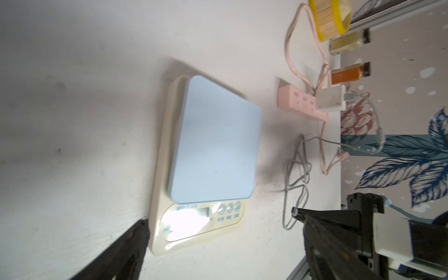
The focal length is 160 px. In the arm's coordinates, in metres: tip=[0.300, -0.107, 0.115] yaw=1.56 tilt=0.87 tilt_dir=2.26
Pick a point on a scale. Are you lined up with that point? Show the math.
Scale: pixel (204, 180)
Where the gripper would land, going straight down: (172, 197)
Error right in the image: about 0.036 m
Error up in the image: about 0.009 m
Image right, in the arm's axes = (cos(yaw), sin(yaw)) = (cos(1.56), sin(1.56)) = (0.011, 1.000)
Image up, in the arm's axes = (-sin(yaw), cos(yaw)) = (-1.000, 0.011)
Move = error right * image right + error up * image up = 0.036 * (0.011, 1.000) + 0.009 * (-1.000, 0.011) = (-0.009, 0.036) m
Target = tip + move = (0.300, -0.107) + (-0.009, 0.036) = (0.291, -0.071) m
Length of the move = sqrt((-0.009)^2 + 0.036^2) = 0.037 m
Lined up (within 0.02 m)? 0.037 >= 0.02, so no
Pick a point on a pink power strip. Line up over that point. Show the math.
Pink power strip: pixel (296, 101)
Where the gripper would land, going straight down: (172, 197)
Error right in the image: about 0.270 m
Error up in the image: about 0.130 m
Image right, in the arm's axes = (cos(yaw), sin(yaw)) = (cos(1.56), sin(1.56)) = (0.011, 1.000)
Image up, in the arm's axes = (-sin(yaw), cos(yaw)) = (-1.000, 0.011)
Move = error right * image right + error up * image up = 0.270 * (0.011, 1.000) + 0.130 * (-1.000, 0.011) = (-0.127, 0.271) m
Target = tip + move = (0.300, -0.107) + (-0.127, 0.271) = (0.173, 0.164) m
Length of the move = sqrt((-0.127)^2 + 0.271^2) = 0.299 m
Lined up before the move (within 0.02 m)? 0.299 >= 0.02, so no
